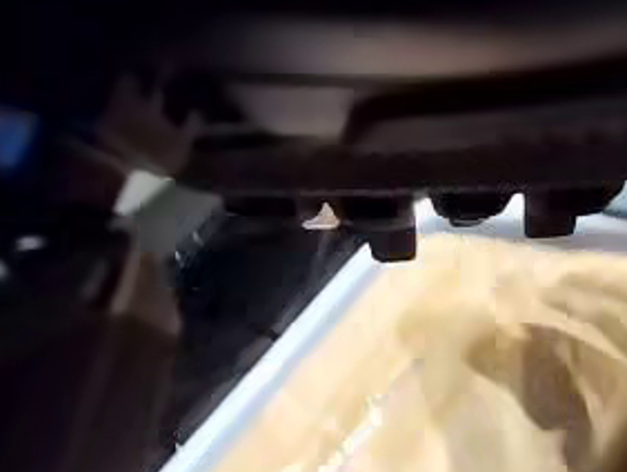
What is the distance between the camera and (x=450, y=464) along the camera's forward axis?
186 millimetres

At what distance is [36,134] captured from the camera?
60 mm

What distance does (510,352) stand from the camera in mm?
200

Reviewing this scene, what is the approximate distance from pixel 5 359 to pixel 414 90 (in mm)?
39

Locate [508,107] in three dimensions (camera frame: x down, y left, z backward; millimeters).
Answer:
(-11, -17, -61)

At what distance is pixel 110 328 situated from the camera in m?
0.059

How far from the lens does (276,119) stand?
63mm

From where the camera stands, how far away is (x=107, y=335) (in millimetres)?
58

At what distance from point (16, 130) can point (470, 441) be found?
0.530ft

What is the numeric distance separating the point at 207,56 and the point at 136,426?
0.111 ft

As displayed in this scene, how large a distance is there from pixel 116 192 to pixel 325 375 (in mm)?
206

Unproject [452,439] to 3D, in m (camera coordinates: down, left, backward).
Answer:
(0.061, -0.042, -0.192)

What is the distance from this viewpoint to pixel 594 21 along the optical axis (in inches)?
2.04

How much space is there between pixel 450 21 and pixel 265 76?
0.015 meters

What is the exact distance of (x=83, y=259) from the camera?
0.191 feet

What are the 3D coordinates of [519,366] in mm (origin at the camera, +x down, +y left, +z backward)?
(39, -62, -194)

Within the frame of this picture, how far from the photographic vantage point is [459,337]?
224mm
